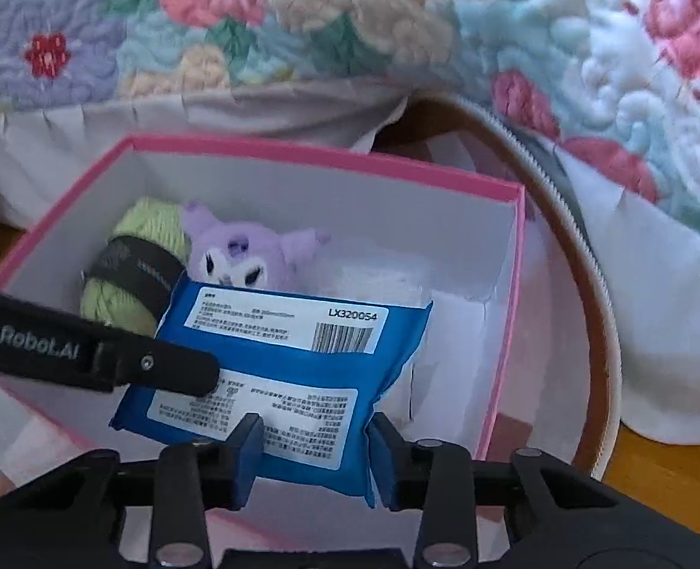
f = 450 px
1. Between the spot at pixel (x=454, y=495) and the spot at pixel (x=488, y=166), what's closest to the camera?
spot at pixel (x=454, y=495)
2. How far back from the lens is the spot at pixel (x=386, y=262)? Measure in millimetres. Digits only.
297
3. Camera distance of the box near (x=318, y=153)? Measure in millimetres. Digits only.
253
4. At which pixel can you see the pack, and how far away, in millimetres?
(x=295, y=362), 134 mm
